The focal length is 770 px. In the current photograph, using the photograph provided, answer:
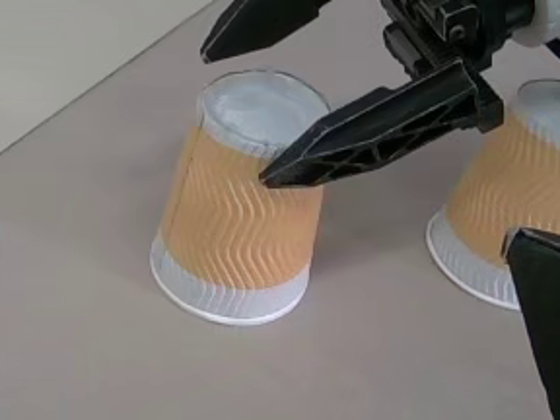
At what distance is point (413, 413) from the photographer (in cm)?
30.1

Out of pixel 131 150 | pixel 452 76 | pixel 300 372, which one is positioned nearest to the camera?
pixel 452 76

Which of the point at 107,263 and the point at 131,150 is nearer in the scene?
the point at 107,263

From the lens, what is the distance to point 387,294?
35.0cm

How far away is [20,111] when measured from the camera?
0.40 m

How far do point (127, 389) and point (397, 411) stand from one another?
0.10 meters

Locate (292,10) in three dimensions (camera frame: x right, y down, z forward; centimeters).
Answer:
(0.4, -8.3, 32.1)

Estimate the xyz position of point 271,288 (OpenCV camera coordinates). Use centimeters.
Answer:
(-0.5, 3.2, 31.9)

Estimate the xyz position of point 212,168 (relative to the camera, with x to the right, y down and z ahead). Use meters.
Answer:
(-0.025, -0.015, 0.281)

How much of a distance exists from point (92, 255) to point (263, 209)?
0.09 metres

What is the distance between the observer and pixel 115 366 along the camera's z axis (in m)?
0.29

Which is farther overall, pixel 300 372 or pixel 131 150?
pixel 131 150

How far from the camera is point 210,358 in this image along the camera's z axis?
299mm

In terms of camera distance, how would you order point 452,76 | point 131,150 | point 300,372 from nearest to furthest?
point 452,76
point 300,372
point 131,150

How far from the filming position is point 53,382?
0.28 metres

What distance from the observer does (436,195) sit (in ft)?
1.36

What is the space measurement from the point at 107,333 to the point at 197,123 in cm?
9.0

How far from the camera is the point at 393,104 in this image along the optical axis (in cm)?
26.0

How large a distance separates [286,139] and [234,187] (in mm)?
26

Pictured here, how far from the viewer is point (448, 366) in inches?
12.71

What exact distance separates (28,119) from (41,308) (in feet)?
0.45

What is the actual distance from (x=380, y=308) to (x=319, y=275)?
0.03 meters
